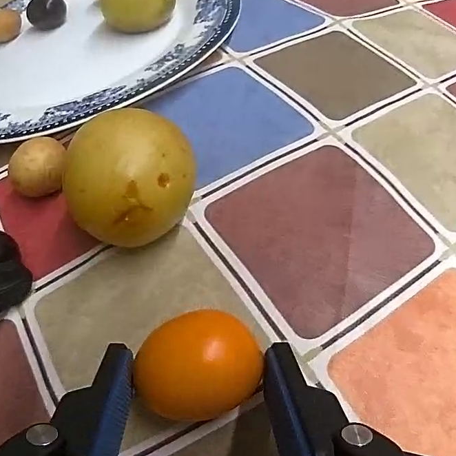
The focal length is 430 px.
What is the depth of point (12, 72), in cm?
24.3
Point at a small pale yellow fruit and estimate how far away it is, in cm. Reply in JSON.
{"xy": [36, 169], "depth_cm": 16.5}
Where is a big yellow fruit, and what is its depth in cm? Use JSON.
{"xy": [128, 184], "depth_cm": 12.8}
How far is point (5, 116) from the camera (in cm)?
20.5
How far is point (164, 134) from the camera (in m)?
0.134
